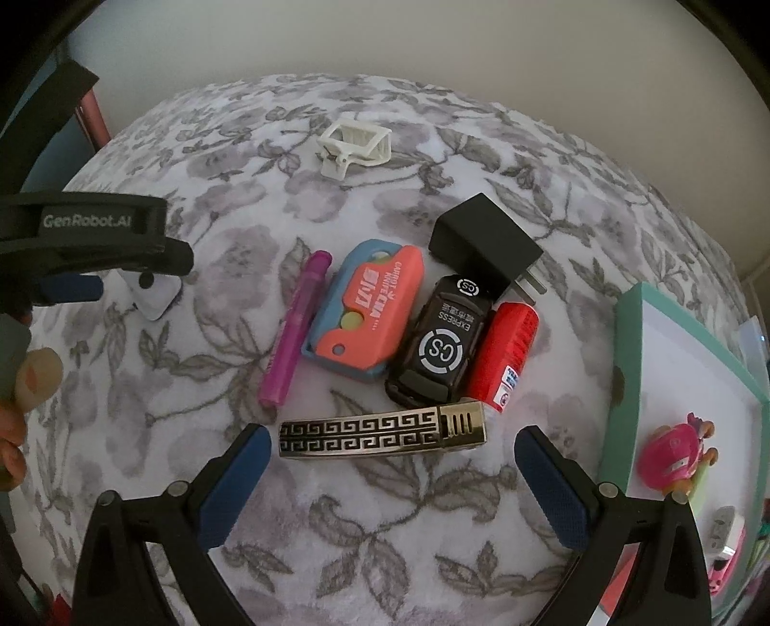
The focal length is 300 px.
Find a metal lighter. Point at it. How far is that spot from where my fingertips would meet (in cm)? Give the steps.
Where the fingertips would meet: pixel (392, 420), depth ≈ 12.9 cm
Metal lighter: pixel (379, 436), depth ≈ 10.1 cm
Ahead = object depth − fingertip depth = 10.1 − 12.9 = -2.8 cm
Right of the fingertips ≈ -0.5 cm
Down from the fingertips ≈ -0.2 cm
Straight-line distance = √(ahead² + right² + down²) = √((-2.8)² + (-0.5)² + (-0.2)²) = 2.9 cm
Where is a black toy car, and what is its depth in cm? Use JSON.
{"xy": [441, 347], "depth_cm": 11.7}
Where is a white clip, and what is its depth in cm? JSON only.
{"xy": [353, 144], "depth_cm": 18.9}
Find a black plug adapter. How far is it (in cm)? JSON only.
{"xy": [486, 245], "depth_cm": 13.9}
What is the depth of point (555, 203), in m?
0.196
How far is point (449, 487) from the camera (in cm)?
11.8
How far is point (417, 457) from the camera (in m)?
0.123
